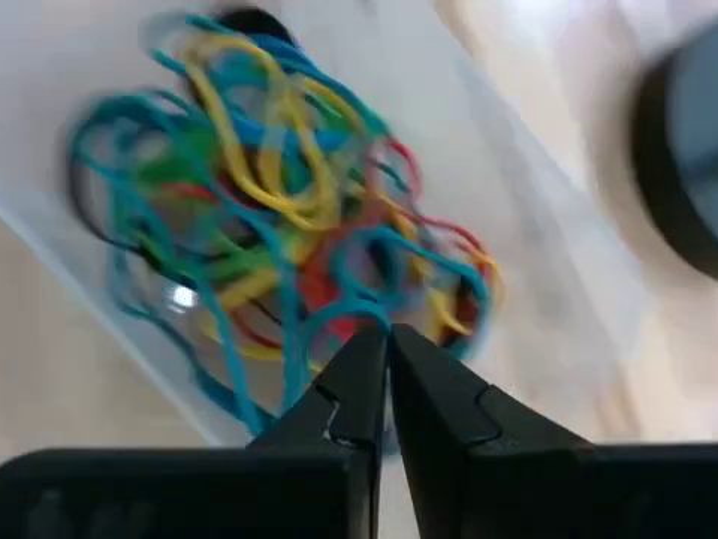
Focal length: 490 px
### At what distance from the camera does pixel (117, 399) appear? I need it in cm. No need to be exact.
Maybe 19 centimetres.

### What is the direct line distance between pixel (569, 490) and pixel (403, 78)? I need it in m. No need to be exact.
About 0.23 metres apart.

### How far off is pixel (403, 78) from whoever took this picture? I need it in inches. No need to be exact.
Its depth is about 9 inches.

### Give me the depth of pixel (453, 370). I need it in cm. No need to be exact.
The camera is 8 centimetres from pixel (453, 370).

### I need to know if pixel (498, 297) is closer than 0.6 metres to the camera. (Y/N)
Y

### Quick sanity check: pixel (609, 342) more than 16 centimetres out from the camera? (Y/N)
Y

